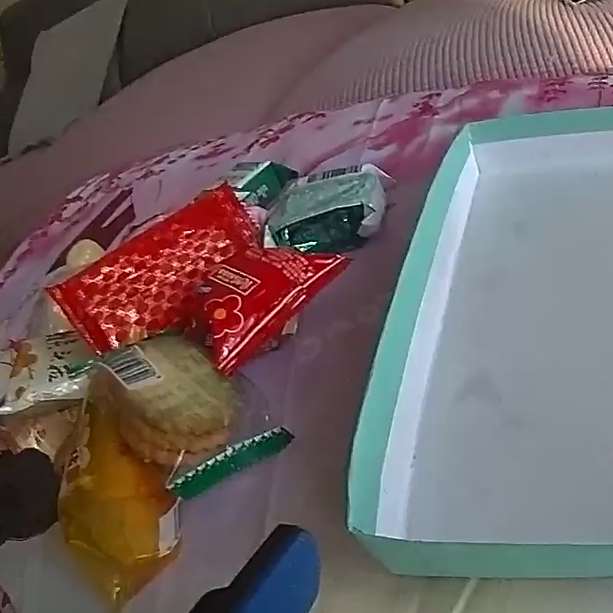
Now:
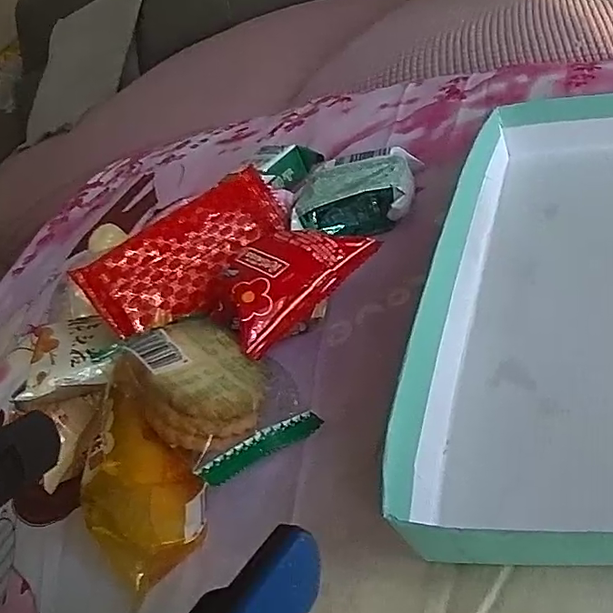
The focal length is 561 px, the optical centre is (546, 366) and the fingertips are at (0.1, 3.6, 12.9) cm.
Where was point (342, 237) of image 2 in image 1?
[313, 254]
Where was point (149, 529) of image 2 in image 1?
[125, 543]
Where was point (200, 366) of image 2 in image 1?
[173, 382]
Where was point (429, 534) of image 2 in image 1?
[396, 547]
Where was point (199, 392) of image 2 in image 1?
[172, 408]
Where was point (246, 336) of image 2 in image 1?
[218, 353]
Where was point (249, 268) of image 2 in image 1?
[221, 285]
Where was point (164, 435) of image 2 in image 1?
[138, 450]
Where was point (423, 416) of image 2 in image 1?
[389, 430]
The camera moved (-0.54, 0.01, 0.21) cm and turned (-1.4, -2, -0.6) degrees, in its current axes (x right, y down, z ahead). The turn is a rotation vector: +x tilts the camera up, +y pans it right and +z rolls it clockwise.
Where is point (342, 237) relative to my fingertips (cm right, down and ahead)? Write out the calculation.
Match in image 1: (313, 254)
Lens distortion: too large to triangulate
Estimated depth ~ 22.8 cm
Right of the camera ~ -8.9 cm
Down from the camera ~ -5.6 cm
Offset = (right, down, depth) - fingertips = (-8.9, -5.6, 22.8) - (0.1, 3.6, 12.9) = (-9.0, -9.2, 9.9) cm
Between the fingers? no
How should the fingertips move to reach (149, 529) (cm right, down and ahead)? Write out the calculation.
Match in image 1: (125, 543)
Lens distortion: too large to triangulate
Estimated depth ~ 15.3 cm
Right of the camera ~ -13.8 cm
Down from the camera ~ 5.7 cm
Offset = (right, down, depth) - fingertips = (-13.8, 5.7, 15.3) - (0.1, 3.6, 12.9) = (-13.9, 2.1, 2.4) cm
Between the fingers? no
